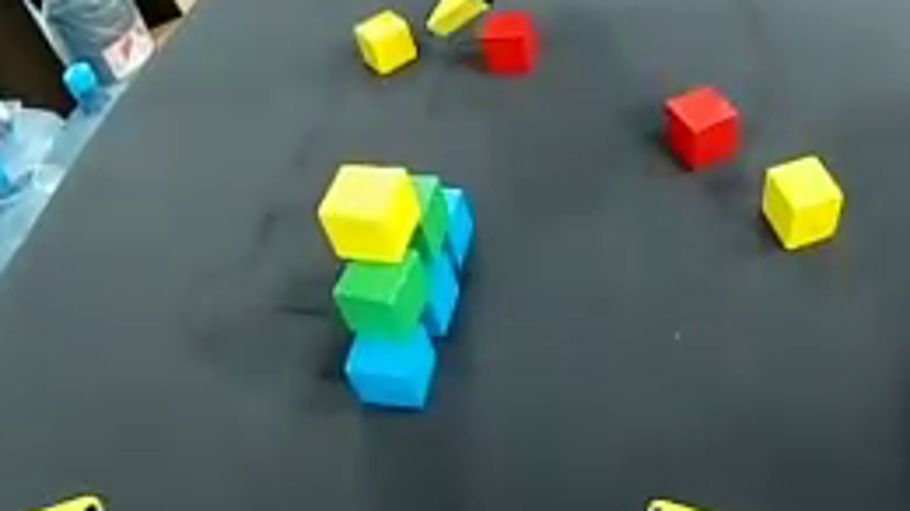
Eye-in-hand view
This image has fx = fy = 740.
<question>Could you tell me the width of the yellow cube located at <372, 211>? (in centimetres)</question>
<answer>I'd put it at 4.2 cm.</answer>
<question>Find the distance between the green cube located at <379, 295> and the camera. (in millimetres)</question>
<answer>About 311 mm from the camera.</answer>
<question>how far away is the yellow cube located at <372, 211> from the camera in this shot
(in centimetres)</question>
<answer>Estimated at 30.3 cm.</answer>
